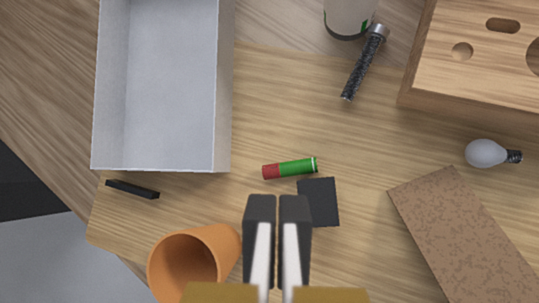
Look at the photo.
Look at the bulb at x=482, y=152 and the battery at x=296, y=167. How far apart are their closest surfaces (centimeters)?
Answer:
15.1
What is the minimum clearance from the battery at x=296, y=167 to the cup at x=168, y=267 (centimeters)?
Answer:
7.2
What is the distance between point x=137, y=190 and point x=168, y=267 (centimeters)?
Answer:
12.0
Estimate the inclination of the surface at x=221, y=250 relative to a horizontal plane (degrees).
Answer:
83
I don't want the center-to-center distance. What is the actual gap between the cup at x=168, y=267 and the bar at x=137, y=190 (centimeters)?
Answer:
7.7
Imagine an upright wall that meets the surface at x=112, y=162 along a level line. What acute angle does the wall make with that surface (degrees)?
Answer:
0
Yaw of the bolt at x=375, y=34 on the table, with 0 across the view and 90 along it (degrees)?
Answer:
64
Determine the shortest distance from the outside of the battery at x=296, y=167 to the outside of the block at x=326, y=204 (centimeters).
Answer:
0.5
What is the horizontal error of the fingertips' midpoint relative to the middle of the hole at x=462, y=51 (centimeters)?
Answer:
18.3
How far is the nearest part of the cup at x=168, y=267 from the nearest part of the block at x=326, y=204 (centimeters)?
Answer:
7.8
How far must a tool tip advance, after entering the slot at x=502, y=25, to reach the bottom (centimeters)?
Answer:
1.5
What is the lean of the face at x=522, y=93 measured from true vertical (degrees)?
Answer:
90
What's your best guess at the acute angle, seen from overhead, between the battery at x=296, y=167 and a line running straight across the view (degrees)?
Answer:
9
